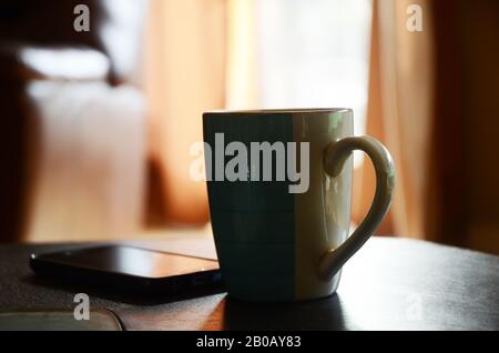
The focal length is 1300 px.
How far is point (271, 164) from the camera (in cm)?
73.5
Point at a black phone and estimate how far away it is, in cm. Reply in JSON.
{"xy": [130, 270], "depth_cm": 78.2}
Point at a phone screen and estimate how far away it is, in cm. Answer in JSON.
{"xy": [134, 261], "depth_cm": 81.6}
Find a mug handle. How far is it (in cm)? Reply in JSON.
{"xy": [378, 201], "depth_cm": 72.7}
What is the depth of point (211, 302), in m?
0.74
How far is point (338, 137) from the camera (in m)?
0.75
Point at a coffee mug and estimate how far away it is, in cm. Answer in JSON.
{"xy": [287, 198], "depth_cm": 74.0}
